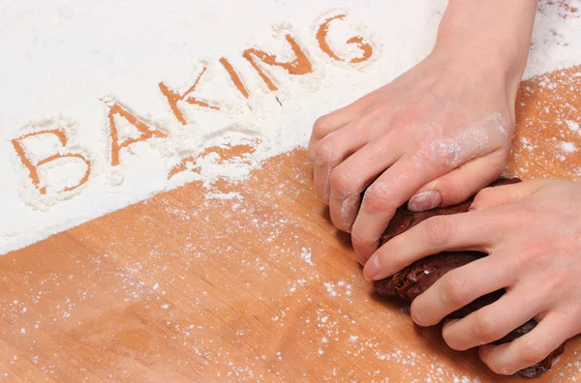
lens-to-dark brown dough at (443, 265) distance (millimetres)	547
